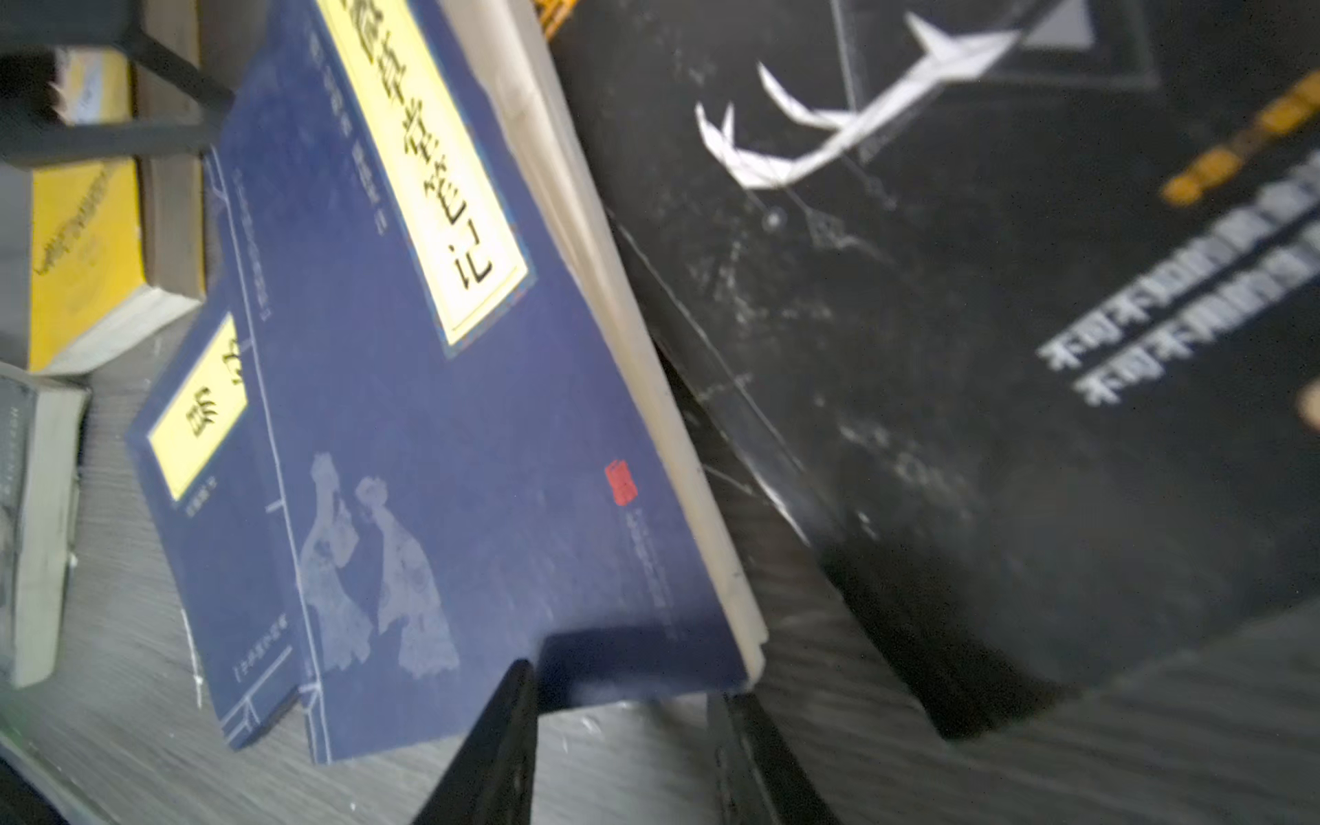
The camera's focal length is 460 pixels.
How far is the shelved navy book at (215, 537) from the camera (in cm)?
16.3
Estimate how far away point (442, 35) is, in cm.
9.8
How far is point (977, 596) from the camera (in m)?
0.069
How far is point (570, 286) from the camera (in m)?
0.086
